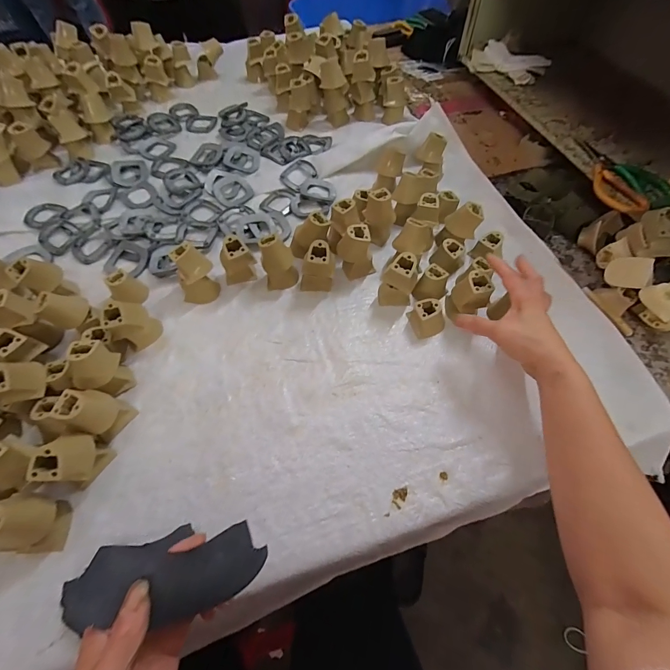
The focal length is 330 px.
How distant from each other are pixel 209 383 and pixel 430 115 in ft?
1.931

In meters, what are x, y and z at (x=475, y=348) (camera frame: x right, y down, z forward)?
(0.182, 0.018, 0.428)

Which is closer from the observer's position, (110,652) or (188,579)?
(110,652)

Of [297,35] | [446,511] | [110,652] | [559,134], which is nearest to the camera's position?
[110,652]

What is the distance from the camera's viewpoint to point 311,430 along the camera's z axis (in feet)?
1.259

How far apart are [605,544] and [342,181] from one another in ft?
1.949

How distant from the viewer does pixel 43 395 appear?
37.9 cm

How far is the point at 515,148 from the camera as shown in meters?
0.627

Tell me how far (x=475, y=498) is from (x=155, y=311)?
460 millimetres

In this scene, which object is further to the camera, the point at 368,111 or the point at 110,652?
the point at 368,111

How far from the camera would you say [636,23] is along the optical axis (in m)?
0.648

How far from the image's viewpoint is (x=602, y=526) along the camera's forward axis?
25.2 centimetres

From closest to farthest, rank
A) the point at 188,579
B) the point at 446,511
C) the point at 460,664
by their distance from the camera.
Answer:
the point at 188,579 → the point at 446,511 → the point at 460,664

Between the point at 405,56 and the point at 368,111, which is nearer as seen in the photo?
the point at 368,111

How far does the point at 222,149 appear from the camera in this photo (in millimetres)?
641

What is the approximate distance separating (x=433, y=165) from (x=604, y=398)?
1.464 ft

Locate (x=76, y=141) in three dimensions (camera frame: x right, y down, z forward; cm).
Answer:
(-48.7, -36.6, 63.8)

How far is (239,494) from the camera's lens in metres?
0.350

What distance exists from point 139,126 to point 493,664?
1463 mm

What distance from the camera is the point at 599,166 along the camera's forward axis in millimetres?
512

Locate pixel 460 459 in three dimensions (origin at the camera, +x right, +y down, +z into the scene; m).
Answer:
(0.137, 0.134, 0.360)

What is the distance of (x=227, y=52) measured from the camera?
2.795 feet

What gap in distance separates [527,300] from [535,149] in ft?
1.483
